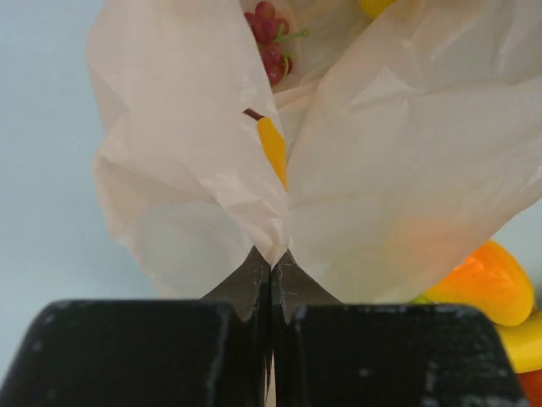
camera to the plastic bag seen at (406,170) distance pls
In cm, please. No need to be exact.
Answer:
27
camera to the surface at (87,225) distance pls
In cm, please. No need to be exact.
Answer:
34
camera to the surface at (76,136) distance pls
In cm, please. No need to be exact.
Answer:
34
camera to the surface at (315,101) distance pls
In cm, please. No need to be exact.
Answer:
28
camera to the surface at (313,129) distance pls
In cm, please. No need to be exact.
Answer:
29
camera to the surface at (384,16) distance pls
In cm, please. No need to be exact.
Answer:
26
